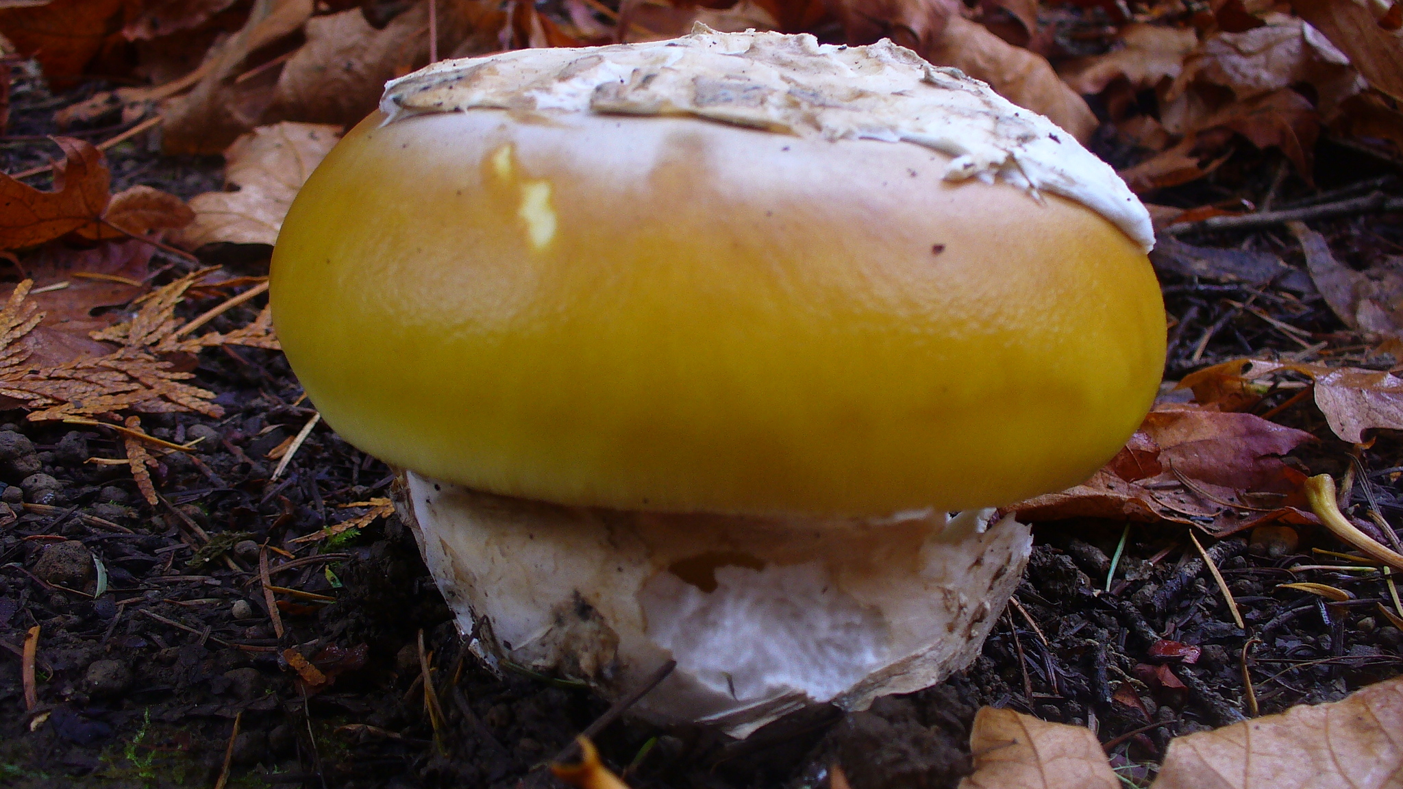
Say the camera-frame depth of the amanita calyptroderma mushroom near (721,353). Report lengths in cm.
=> approx. 11.9 cm
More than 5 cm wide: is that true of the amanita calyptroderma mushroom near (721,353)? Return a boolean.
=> true
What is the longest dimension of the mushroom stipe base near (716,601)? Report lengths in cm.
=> approx. 7.0 cm
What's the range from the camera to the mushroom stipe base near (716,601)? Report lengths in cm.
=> approx. 14.4 cm
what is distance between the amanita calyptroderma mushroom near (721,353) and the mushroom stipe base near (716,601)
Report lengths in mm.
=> approx. 39 mm
